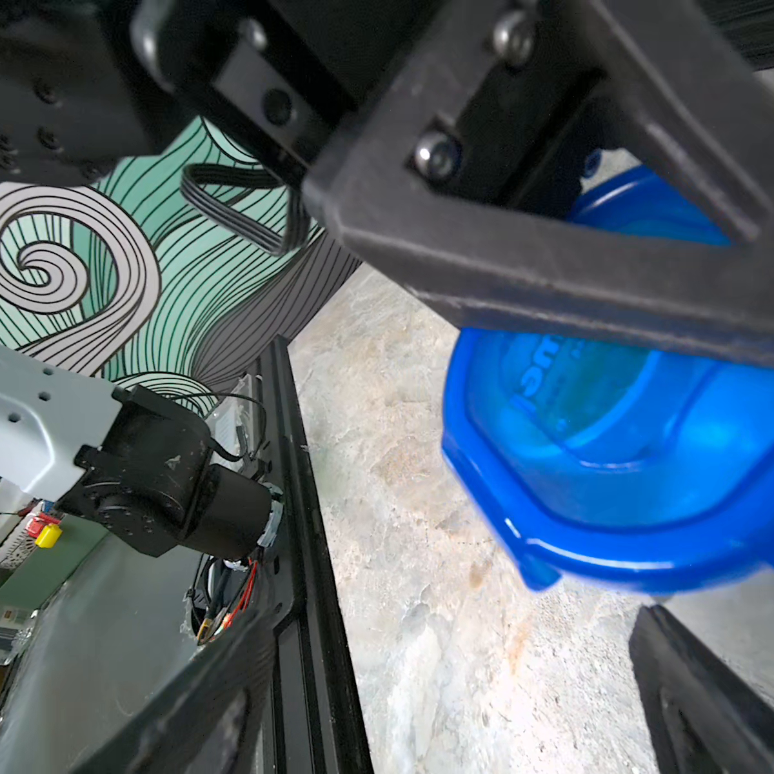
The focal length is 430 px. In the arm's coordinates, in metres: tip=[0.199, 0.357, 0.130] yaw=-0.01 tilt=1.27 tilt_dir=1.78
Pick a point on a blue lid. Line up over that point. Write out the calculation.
Blue lid: at (747, 482)
Spot straight below the gripper: (631, 713)
Offset right in the image ≈ 0.064 m
Offset up in the image ≈ 0.009 m
Image right, in the arm's axes = (cos(yaw), sin(yaw)) = (cos(-0.01), sin(-0.01)) = (1.000, -0.010)
Image up, in the arm's axes = (-sin(yaw), cos(yaw)) = (0.010, 1.000)
Move = offset right * image right + offset up * image up = 0.064 * (1.000, -0.010) + 0.009 * (0.010, 1.000) = (0.064, 0.008) m
Goal = tip + move = (0.199, 0.357) + (0.064, 0.008) = (0.263, 0.365) m
Length of the move = sqrt(0.064^2 + 0.008^2) = 0.064 m
Lined up before the move (within 0.02 m)? 0.064 >= 0.02, so no
